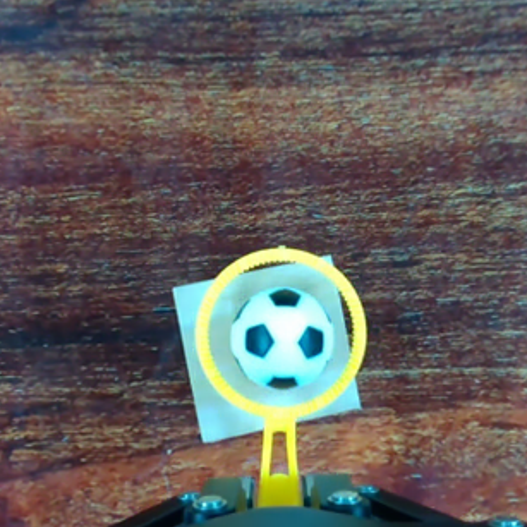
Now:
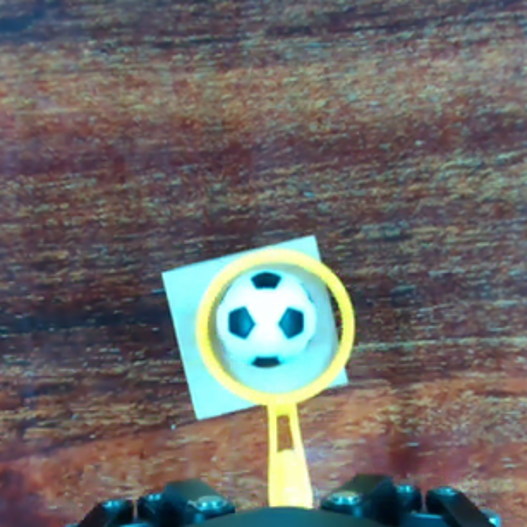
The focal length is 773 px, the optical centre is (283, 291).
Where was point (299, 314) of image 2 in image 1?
[319, 334]
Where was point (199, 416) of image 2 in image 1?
[203, 439]
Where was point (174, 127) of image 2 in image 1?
[183, 143]
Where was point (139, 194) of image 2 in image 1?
[145, 209]
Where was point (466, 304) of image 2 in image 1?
[473, 333]
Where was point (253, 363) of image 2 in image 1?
[269, 383]
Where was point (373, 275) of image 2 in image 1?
[380, 300]
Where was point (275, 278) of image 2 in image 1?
[295, 296]
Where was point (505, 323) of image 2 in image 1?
[512, 353]
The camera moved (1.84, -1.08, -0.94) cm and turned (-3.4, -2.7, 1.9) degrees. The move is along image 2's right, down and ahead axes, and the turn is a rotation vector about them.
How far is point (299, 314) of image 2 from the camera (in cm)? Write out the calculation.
Match in image 1: (319, 334)
Lens distortion: small
Corrected for the turn = (319, 334) rotated by (3.4, 2.7, -1.9) degrees = (356, 286)
Parallax in x = 356 - 299 = 57 px
Pixels from centre = 356 - 283 = 73 px
Depth = (focal length * move right - pixels from centre * move ahead) / parallax = (773 * 1.84 - 73 * (-0.94)) / 57 = (1422.32 - (-68.62)) / 57 = 1490.94 / 57 = 26.2 cm
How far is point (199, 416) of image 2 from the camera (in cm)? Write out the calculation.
Match in image 1: (203, 439)
Lens distortion: small
Corrected for the turn = (203, 439) rotated by (3.4, 2.7, -1.9) degrees = (244, 393)
Parallax in x = 244 - 199 = 45 px
Pixels from centre = 244 - 283 = -39 px
Depth = (focal length * move right - pixels from centre * move ahead) / parallax = (773 * 1.84 - (-39) * (-0.94)) / 45 = (1422.32 - 36.66) / 45 = 1385.66 / 45 = 30.8 cm
